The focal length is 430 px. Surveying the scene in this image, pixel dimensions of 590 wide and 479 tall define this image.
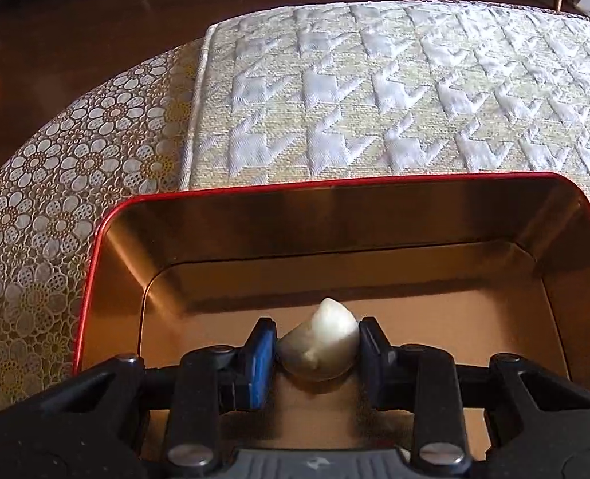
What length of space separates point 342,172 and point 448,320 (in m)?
0.094

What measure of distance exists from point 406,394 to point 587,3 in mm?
1748

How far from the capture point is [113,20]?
1225 millimetres

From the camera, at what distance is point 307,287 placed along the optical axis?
181mm

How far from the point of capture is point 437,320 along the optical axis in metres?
0.172

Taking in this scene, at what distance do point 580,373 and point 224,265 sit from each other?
0.157 meters

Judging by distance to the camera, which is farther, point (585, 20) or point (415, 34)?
point (585, 20)

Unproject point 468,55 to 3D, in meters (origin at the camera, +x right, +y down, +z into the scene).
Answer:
(0.123, -0.131, 0.268)

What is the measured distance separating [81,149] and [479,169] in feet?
0.794

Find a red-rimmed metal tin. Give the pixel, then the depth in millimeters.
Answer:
(569, 265), 147 millimeters

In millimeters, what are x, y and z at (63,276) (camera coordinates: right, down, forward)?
(-121, 20, 202)

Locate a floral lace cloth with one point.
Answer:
[34, 211]

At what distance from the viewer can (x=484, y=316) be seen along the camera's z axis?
0.171m

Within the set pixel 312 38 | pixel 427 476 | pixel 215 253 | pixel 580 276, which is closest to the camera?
pixel 427 476

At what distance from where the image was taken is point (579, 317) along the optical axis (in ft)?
0.464

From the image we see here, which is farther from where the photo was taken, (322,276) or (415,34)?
(415,34)

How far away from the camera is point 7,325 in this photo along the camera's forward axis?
0.616ft

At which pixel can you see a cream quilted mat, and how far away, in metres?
[435,91], 0.250 metres

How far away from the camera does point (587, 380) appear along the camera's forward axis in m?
0.134

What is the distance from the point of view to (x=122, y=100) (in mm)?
270
